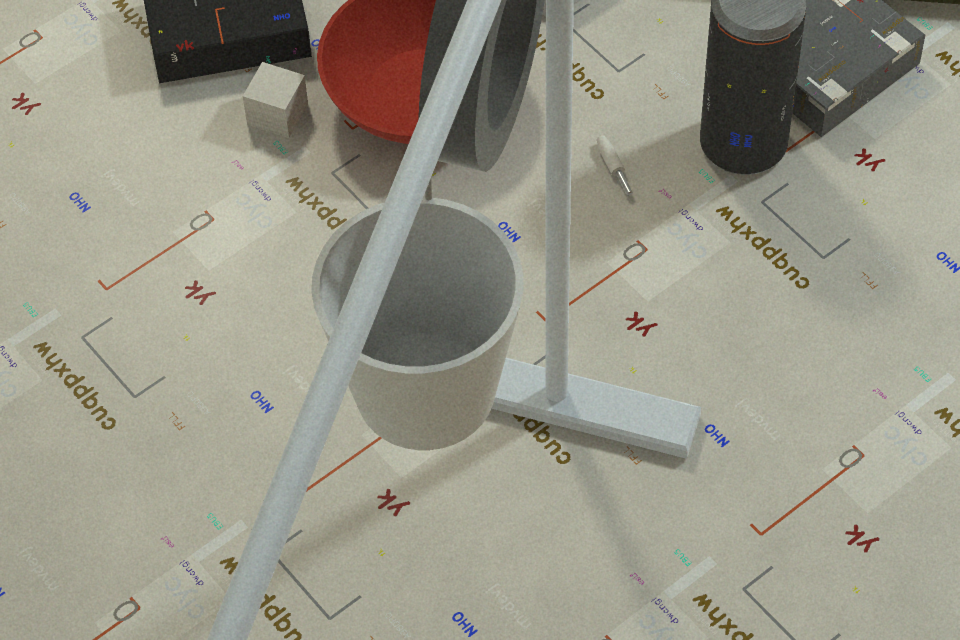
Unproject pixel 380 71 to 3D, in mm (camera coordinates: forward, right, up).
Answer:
(1569, -61, 153)

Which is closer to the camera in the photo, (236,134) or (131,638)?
(131,638)

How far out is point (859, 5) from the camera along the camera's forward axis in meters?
1.56

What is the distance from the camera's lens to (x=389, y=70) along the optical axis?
5.150ft

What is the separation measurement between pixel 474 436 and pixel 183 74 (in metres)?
0.31

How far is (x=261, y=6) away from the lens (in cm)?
156.8

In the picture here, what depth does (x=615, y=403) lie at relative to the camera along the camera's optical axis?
1.43 metres

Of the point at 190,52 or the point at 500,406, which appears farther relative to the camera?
the point at 190,52

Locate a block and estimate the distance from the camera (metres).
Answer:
(275, 99), 1.529 metres

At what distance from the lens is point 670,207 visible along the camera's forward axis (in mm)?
1514

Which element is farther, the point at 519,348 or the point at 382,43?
the point at 382,43

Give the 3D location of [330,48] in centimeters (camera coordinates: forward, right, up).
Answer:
(154.5, -9.0, 16.4)

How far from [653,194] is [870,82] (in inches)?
5.87

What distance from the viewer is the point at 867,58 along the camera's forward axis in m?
1.53

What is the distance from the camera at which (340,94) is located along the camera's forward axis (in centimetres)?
153.8

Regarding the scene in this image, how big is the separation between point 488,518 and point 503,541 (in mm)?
17

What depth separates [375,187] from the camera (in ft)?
5.01

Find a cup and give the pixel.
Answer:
(428, 322)

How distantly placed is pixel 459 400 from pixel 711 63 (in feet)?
1.76
